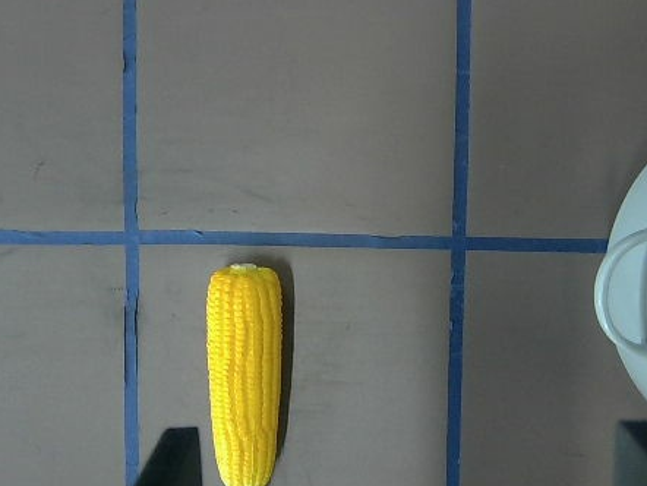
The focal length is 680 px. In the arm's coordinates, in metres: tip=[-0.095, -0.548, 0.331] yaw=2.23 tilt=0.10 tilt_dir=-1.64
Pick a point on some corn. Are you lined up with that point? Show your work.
Corn: at (245, 385)
Spot straight below the gripper: (400, 256)
Error right in the image ≈ -0.105 m
Error up in the image ≈ -0.082 m
Image right, in the arm's axes = (cos(yaw), sin(yaw)) = (cos(2.23), sin(2.23)) = (-0.612, 0.790)
Image up, in the arm's axes = (-sin(yaw), cos(yaw)) = (-0.790, -0.612)
Move = error right × image right + error up × image up = -0.105 × (-0.612, 0.790) + (-0.082) × (-0.790, -0.612) = (0.129, -0.033) m
Target = tip + move = (-0.095, -0.548) + (0.129, -0.033) = (0.034, -0.581) m
Distance to move = √(0.129² + (-0.033)²) = 0.133 m
Lined up (within 0.02 m)? 0.133 ≥ 0.02, so no
